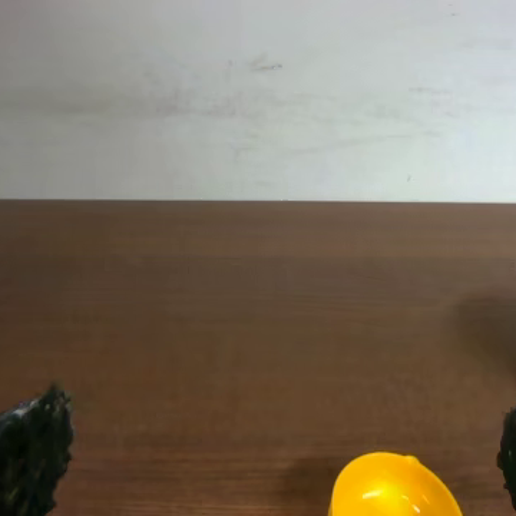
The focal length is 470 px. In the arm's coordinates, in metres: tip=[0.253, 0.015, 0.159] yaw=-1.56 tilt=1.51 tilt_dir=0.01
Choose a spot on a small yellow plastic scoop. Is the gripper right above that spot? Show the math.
Small yellow plastic scoop: at (387, 486)
Spot straight below the gripper: below the picture
Offset right in the picture ≈ 0.049 m
Offset up in the picture ≈ 0.089 m
Picture right, in the arm's axes = (cos(yaw), sin(yaw)) = (cos(-1.56), sin(-1.56)) = (0.011, -1.000)
Picture up, in the arm's axes = (-sin(yaw), cos(yaw)) = (1.000, 0.011)
Move = offset right * picture right + offset up * picture up = 0.049 * (0.011, -1.000) + 0.089 * (1.000, 0.011) = (0.090, -0.048) m
New position = tip + move = (0.253, 0.015) + (0.090, -0.048) = (0.343, -0.033) m
Length of the move = sqrt(0.090^2 + (-0.048)^2) = 0.102 m
Lined up (within 0.02 m)? 0.102 >= 0.02, so no
